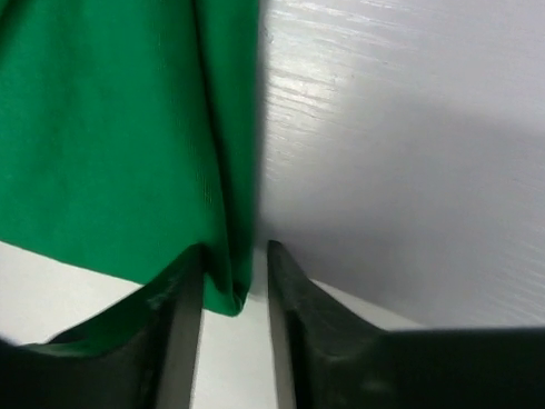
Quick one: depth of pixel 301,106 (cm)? Approximately 12 cm
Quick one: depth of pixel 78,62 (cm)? Approximately 13 cm
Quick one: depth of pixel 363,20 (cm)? Approximately 10 cm
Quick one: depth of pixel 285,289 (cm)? Approximately 10 cm
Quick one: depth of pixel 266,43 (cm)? Approximately 11 cm
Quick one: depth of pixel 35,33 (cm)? Approximately 13 cm
